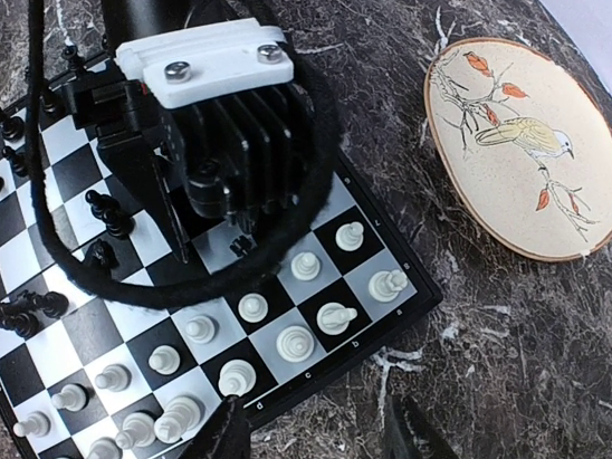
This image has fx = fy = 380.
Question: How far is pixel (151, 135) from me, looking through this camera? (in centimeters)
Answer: 14.5 centimeters

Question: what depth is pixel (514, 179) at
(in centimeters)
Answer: 25.5 centimeters

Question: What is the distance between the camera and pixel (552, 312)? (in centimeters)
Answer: 24.1 centimeters

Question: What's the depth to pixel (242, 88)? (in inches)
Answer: 3.6 inches

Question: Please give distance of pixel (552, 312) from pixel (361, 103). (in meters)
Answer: 0.213 meters

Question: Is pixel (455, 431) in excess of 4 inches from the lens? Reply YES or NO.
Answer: YES

